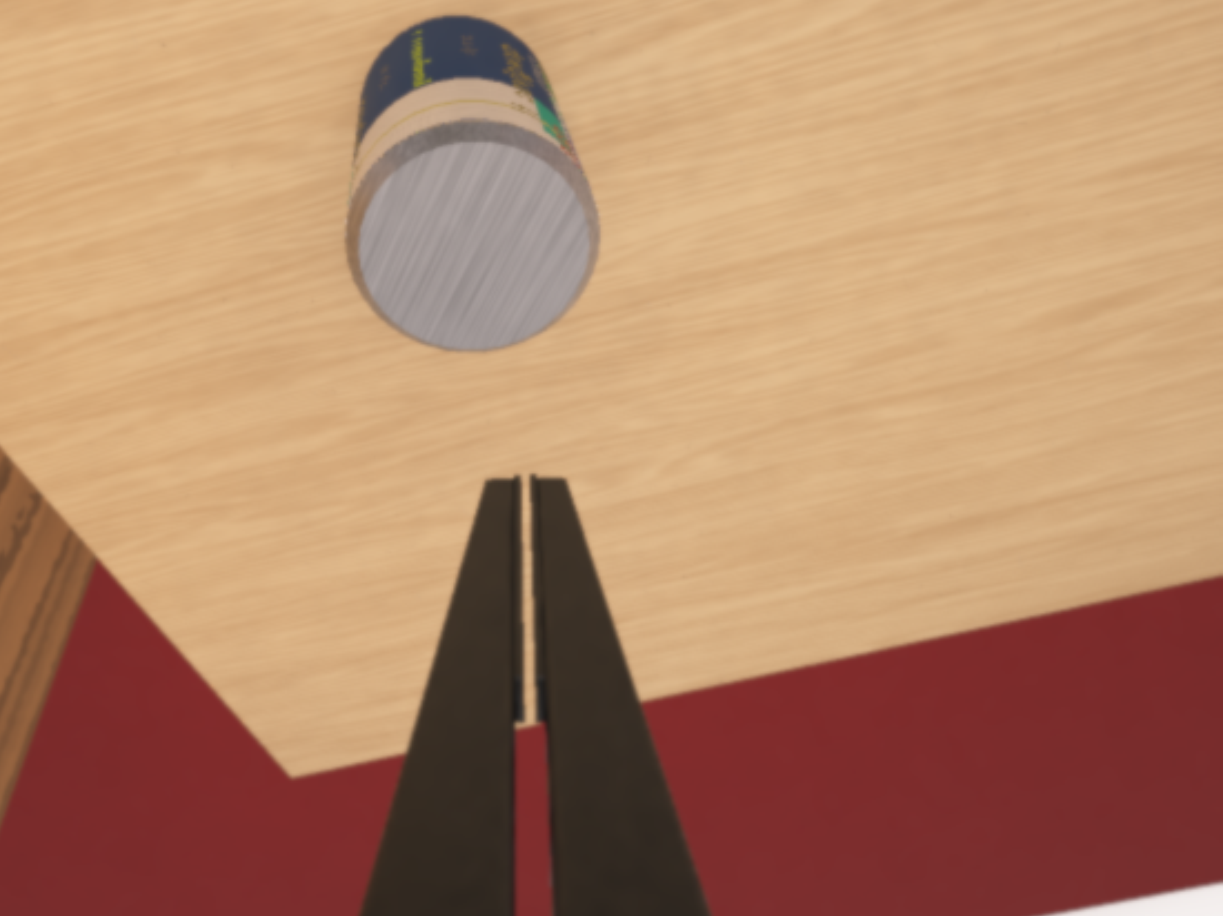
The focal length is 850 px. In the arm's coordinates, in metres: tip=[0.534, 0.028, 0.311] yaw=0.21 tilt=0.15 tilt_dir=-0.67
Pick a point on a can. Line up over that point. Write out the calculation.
Can: at (468, 190)
Where the gripper would land: (450, 3)
Offset right in the image ~ -0.001 m
Offset up in the image ~ -0.020 m
Image right, in the arm's axes = (cos(yaw), sin(yaw)) = (cos(0.21), sin(0.21)) = (0.978, 0.208)
Image up, in the arm's axes = (-sin(yaw), cos(yaw)) = (-0.208, 0.978)
Move = offset right * image right + offset up * image up = -0.001 * (0.978, 0.208) + (-0.020) * (-0.208, 0.978) = (0.003, -0.020) m
Target = tip + move = (0.534, 0.028) + (0.003, -0.020) = (0.537, 0.008) m
Length of the move = sqrt(0.003**2 + (-0.020)**2) = 0.02022 m
Lined up already (within 0.02 m)? 0.02022 >= 0.02, so no
